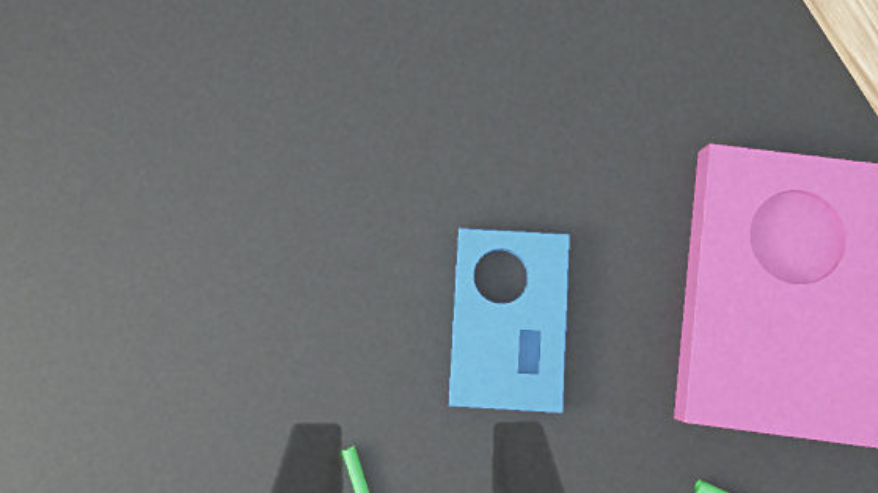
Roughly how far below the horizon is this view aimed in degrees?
83
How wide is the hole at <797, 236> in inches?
2
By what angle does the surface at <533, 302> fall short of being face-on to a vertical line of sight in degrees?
0
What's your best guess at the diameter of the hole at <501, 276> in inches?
1
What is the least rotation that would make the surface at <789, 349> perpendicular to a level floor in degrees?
90
